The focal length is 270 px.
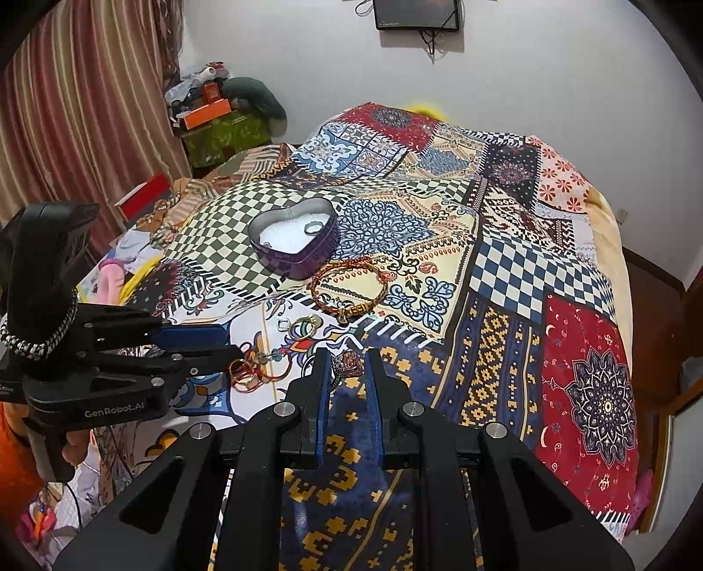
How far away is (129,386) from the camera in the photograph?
9.3cm

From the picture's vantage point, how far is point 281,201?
1.151ft

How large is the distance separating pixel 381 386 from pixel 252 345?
0.126 meters

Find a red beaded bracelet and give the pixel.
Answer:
(257, 372)

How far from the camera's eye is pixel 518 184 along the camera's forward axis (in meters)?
0.458

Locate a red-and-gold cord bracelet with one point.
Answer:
[349,285]

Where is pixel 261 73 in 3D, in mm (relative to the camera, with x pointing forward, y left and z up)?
(1276, 524, 1404)

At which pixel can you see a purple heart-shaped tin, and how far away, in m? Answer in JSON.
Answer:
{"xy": [295, 258], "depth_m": 0.251}

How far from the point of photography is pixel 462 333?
0.195 meters

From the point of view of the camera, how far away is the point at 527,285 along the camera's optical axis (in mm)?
226

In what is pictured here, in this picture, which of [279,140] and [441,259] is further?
[279,140]

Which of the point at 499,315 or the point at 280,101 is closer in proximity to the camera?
the point at 499,315

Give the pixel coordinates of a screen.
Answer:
[417,16]

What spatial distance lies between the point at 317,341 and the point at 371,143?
20.53 inches

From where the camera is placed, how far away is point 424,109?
111.6cm

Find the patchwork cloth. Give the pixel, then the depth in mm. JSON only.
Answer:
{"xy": [505, 262], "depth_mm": 236}

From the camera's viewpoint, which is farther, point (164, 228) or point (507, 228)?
point (164, 228)

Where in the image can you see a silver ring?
[313,226]

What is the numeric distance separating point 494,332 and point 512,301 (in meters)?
0.042

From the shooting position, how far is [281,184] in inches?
15.80

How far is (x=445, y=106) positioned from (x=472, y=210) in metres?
1.150

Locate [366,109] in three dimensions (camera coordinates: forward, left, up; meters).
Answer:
(0.636, -0.066, 0.506)

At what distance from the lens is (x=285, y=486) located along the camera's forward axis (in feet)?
0.347
